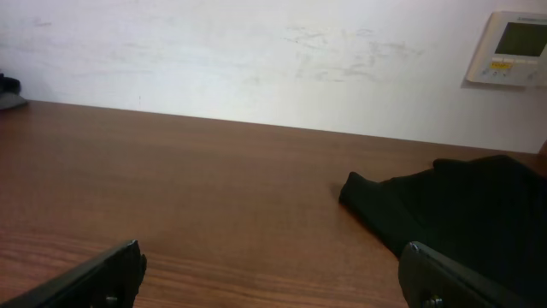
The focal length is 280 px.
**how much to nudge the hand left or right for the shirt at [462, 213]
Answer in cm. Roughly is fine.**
Right: 28 centimeters

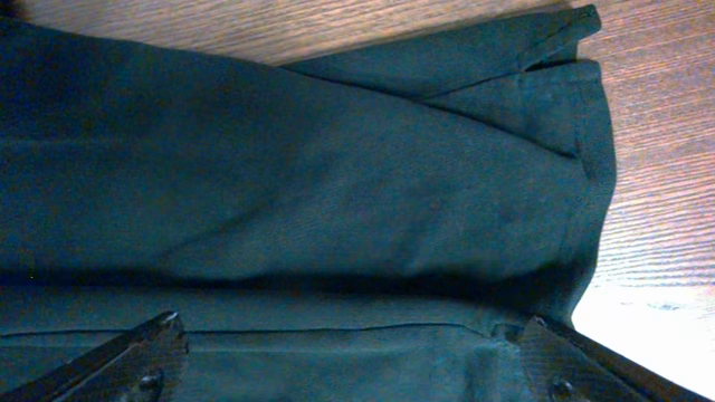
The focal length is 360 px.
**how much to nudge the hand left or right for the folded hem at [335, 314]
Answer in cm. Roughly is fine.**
Left: 1 centimeter

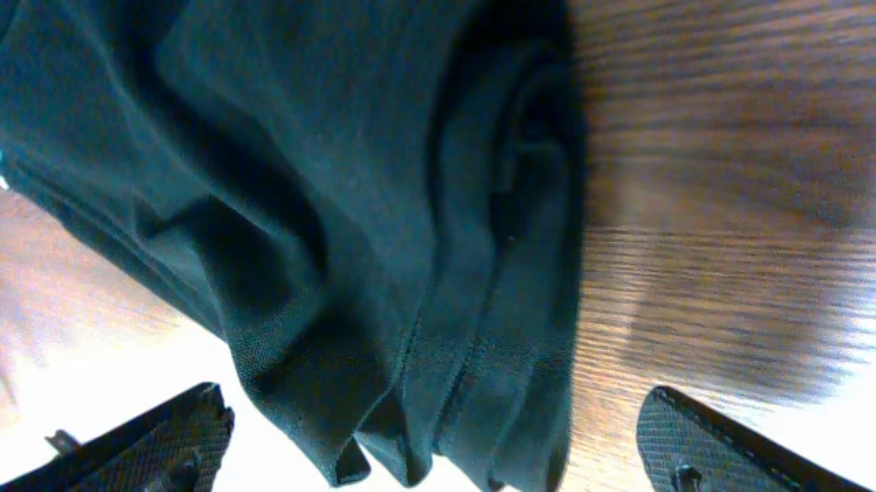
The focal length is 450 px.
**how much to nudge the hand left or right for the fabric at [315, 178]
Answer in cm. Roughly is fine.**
Left: 3 centimeters

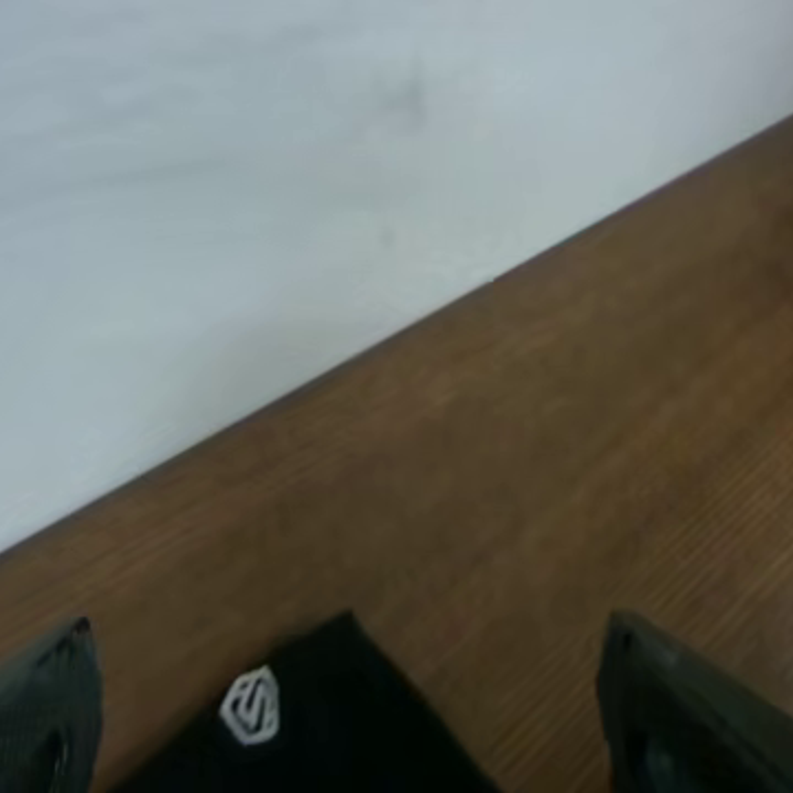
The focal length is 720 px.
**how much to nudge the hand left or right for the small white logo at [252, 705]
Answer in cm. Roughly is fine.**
Left: 3 centimeters

